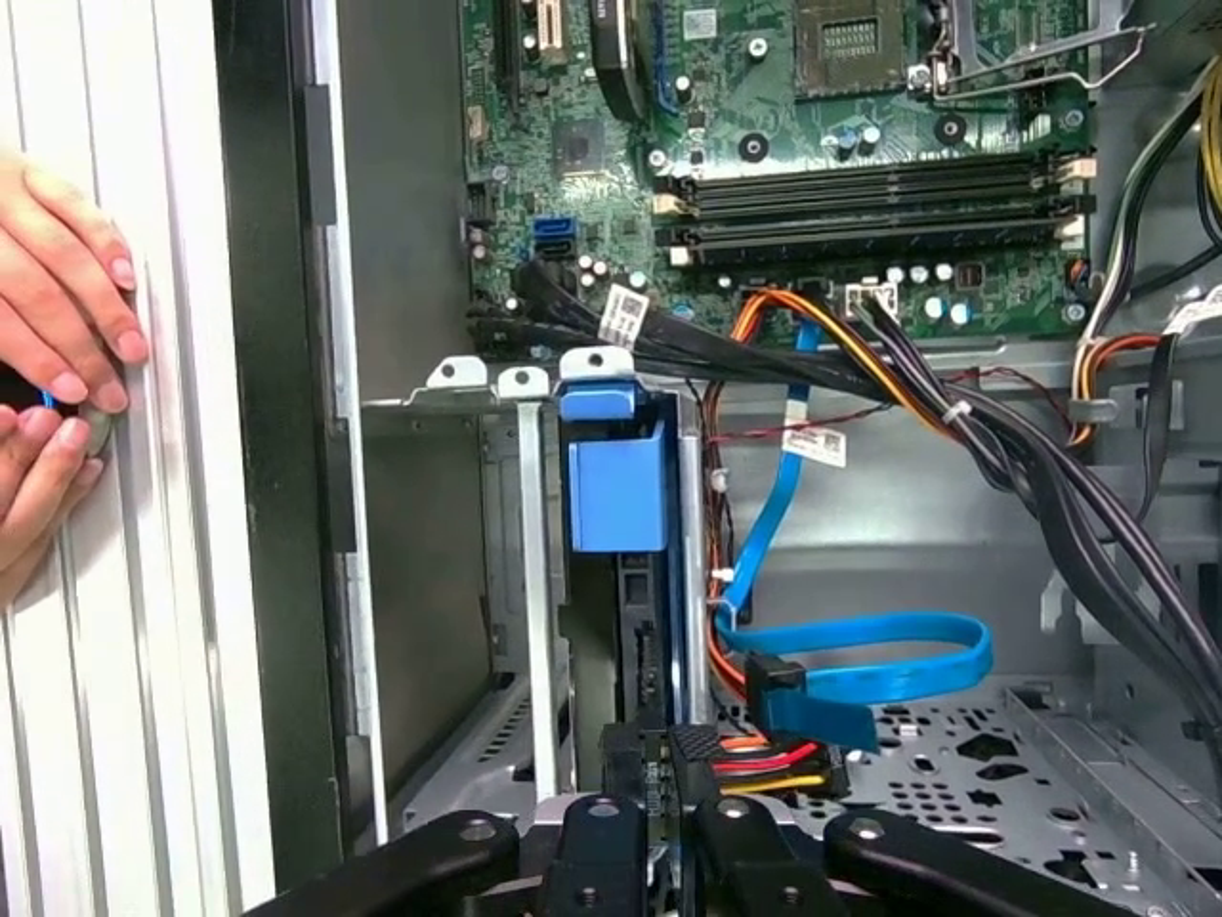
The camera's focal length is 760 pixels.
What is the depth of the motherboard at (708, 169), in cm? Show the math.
Real size ~ 24.0 cm
Edges: (468, 169), (1093, 169)
Size in pixels = 1093 - 468 = 625 px
Depth = focal length * real size / size in pixels = 760 * 24.0 / 625 = 29.2 cm
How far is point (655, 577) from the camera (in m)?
0.184
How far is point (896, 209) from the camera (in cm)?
29.1
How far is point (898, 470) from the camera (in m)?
0.320
